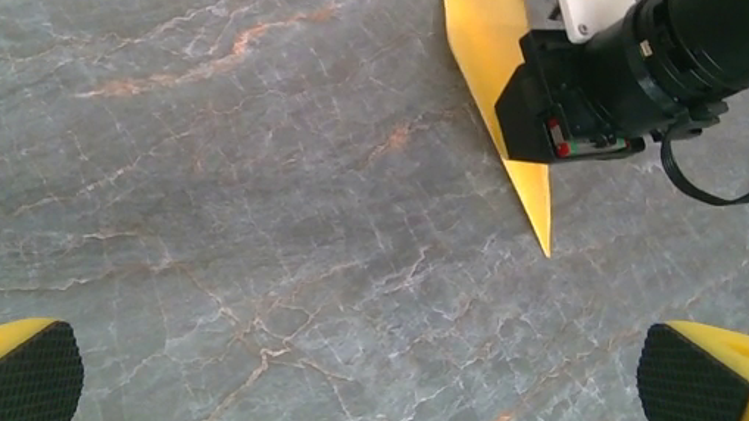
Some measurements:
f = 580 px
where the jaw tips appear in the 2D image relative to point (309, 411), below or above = above
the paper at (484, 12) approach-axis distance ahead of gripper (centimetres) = 33.1
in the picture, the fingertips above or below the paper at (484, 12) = below
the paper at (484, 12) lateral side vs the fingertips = right
